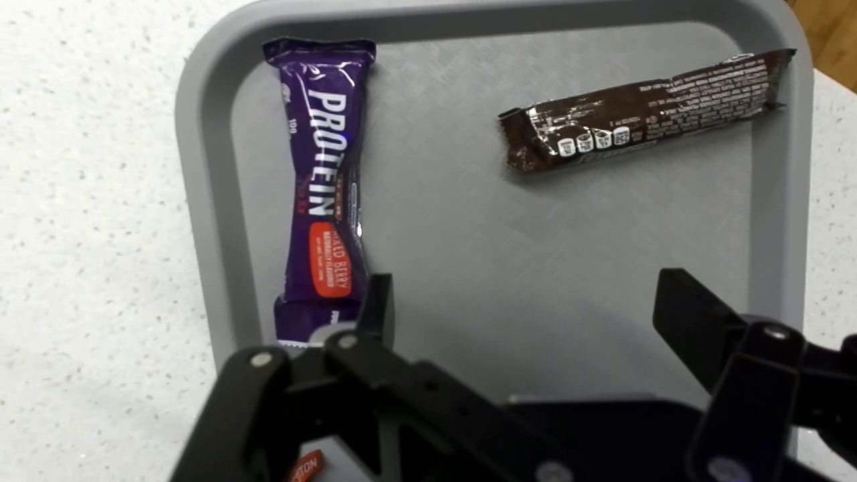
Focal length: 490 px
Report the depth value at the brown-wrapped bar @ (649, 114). 222 mm.
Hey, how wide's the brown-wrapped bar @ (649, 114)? 28 mm.
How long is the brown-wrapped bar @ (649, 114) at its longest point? 129 mm.
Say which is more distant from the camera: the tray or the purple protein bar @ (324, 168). The tray.
